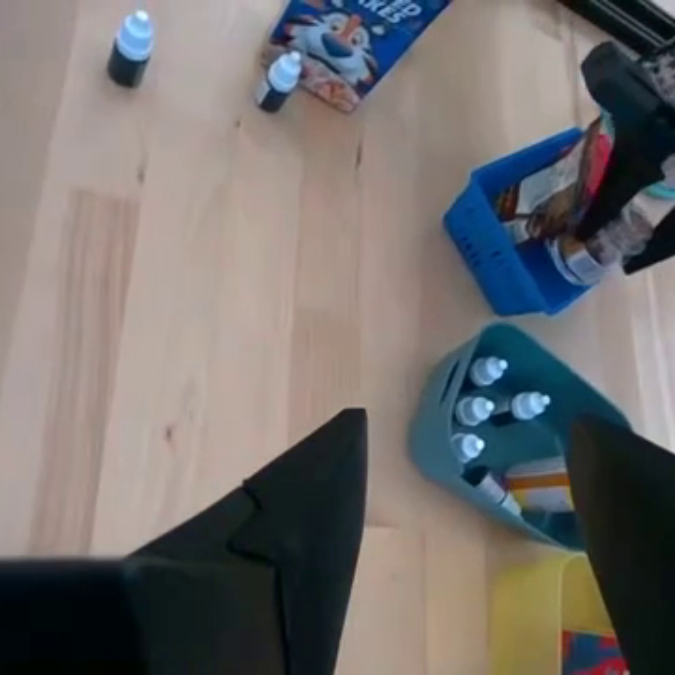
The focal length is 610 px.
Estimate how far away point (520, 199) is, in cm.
45.1
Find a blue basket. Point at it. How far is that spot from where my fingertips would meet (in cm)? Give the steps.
Where the fingertips would meet: at (475, 439), depth: about 10.9 cm
Blue basket: at (539, 374), depth: about 41.8 cm
Ahead = object depth - fingertip depth = 41.8 - 10.9 = 30.9 cm
Right of the fingertips: about 7.3 cm
Down from the fingertips: about 0.8 cm
Straight-line distance = sqrt(ahead^2 + right^2 + down^2) = sqrt(30.9^2 + 7.3^2 + 0.8^2) = 31.8 cm
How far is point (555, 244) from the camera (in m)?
0.434
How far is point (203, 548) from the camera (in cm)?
6.0
